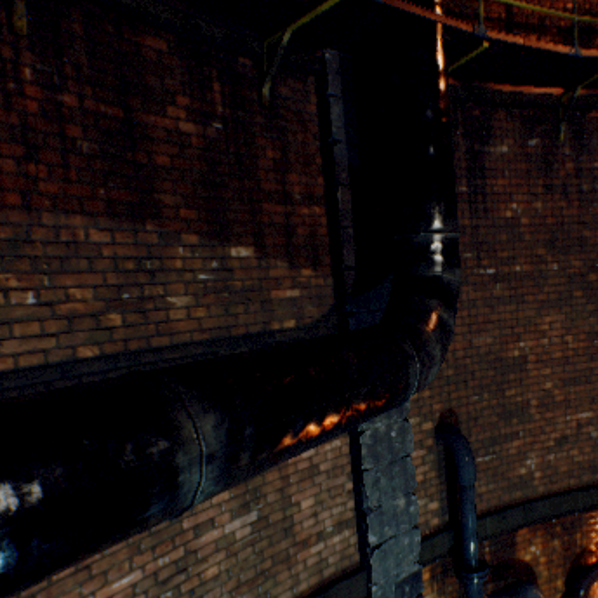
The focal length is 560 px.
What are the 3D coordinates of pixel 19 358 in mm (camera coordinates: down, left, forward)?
(361, 1540, 3485)

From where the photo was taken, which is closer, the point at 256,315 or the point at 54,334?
the point at 54,334

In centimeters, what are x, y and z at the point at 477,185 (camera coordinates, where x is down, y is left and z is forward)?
(-128, -204, 618)

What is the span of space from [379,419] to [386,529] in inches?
43.9

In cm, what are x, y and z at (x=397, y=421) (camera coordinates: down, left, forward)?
(124, -100, 544)

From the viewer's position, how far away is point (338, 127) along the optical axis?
17.1ft

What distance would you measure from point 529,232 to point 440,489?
3.20m

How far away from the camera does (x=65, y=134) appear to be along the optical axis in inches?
151

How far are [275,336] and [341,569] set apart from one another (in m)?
2.40

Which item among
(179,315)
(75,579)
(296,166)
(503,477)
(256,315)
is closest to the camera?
(75,579)

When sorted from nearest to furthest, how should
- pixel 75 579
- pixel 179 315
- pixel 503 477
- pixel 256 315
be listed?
1. pixel 75 579
2. pixel 179 315
3. pixel 256 315
4. pixel 503 477

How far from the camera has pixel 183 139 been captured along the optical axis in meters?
4.48

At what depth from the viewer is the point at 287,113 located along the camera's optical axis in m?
5.16

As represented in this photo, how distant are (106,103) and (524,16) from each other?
15.8 feet

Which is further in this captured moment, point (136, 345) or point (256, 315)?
point (256, 315)

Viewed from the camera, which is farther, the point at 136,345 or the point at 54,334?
the point at 136,345

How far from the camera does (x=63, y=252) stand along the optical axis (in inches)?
148

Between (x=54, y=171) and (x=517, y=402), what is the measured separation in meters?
5.19

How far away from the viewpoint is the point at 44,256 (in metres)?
3.67

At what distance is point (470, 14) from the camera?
20.1 feet

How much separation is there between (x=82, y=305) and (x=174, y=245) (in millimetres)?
826

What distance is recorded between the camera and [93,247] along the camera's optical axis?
3.91 metres

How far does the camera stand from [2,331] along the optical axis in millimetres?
3428
